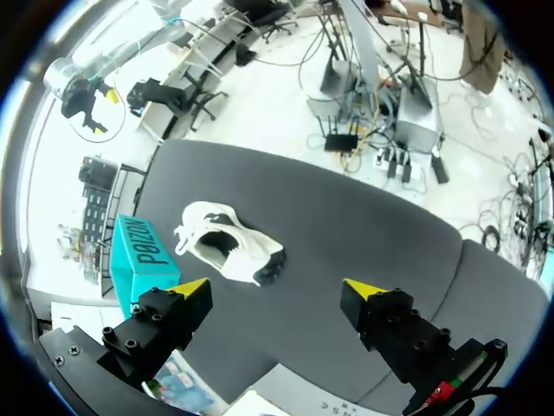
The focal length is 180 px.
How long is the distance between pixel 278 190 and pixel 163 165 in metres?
0.654

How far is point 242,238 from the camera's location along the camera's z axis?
0.946 feet

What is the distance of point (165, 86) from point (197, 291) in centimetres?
220.9

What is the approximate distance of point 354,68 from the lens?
86.0 centimetres

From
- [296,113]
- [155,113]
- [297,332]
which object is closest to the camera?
[297,332]

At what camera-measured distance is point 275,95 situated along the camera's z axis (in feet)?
5.018

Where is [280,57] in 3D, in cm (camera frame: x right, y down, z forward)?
(3.0, -196.6, 170.5)

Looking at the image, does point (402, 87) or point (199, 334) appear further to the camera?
point (402, 87)

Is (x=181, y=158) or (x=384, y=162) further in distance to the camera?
(x=384, y=162)

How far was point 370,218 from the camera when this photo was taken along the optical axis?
0.895 ft

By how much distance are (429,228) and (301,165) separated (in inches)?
10.57

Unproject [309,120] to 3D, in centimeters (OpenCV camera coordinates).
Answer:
(24.1, -69.6, 125.2)

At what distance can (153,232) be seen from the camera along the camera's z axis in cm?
61.0

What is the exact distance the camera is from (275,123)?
142.3 centimetres

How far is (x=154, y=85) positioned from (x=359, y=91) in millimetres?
1917

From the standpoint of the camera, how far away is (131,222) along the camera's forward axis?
0.559 meters

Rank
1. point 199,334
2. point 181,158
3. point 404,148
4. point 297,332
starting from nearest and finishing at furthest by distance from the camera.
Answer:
point 297,332 → point 199,334 → point 181,158 → point 404,148

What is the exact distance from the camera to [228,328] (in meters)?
0.359

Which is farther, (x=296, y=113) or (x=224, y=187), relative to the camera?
(x=296, y=113)

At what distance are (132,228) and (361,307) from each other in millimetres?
742

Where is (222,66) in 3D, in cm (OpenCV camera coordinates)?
(-103.8, -272.8, 248.6)

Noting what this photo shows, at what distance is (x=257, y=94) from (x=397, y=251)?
2012 mm

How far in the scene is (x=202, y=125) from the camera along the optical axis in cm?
205.1
